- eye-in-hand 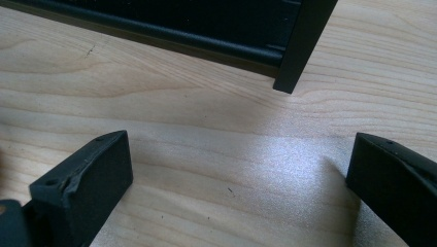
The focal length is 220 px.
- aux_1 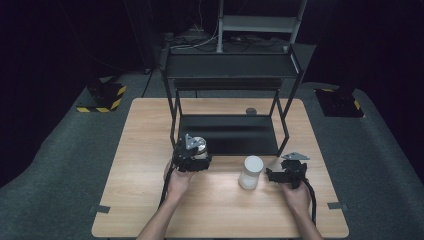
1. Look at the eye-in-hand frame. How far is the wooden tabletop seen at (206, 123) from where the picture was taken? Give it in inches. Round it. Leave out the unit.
5
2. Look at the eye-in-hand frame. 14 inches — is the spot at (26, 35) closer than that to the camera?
Yes
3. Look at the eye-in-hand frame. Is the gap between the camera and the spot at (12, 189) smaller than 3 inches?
No
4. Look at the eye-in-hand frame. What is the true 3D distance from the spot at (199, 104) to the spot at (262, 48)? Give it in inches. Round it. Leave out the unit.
2
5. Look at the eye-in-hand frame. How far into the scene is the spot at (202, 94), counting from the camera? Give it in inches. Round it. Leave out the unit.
5
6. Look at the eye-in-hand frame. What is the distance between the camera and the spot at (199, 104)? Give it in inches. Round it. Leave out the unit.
5
